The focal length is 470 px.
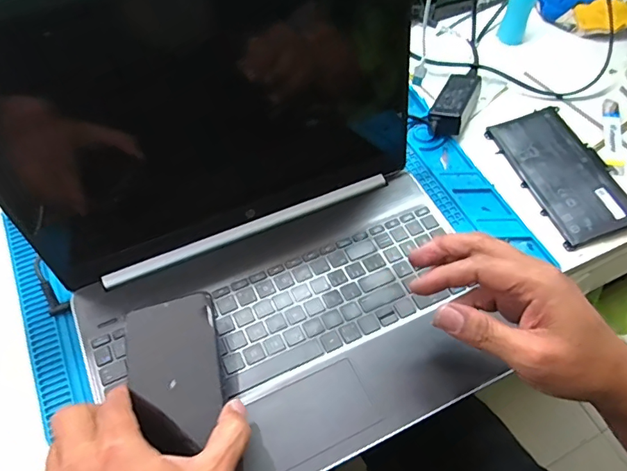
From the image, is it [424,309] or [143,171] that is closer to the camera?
[424,309]

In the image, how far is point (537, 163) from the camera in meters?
0.538

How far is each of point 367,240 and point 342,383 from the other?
14.9 centimetres

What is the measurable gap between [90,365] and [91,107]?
51.6 centimetres

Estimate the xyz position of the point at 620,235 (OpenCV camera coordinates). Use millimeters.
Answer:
(322, 1, 476)

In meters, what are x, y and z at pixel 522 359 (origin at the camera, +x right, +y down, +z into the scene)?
(0.134, 0.079, 0.288)

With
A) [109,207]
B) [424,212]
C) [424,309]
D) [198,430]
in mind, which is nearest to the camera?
[198,430]

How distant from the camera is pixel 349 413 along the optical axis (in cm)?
37.3

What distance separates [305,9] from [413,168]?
0.433 metres

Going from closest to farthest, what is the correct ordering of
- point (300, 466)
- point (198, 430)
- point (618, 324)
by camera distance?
point (300, 466), point (198, 430), point (618, 324)

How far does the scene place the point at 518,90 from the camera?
622 mm

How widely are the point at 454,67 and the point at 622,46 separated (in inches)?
10.21

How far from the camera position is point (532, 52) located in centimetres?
75.2

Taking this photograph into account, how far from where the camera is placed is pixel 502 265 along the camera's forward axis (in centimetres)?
31.0

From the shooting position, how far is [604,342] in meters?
0.291

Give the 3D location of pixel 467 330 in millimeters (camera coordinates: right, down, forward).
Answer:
(105, 65, 311)

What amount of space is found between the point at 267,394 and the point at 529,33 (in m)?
0.676

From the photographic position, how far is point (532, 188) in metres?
0.519

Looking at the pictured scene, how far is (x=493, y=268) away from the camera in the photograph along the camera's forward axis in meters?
0.311

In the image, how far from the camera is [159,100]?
31.07 inches

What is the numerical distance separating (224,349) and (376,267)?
0.523 feet

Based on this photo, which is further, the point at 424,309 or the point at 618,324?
the point at 618,324
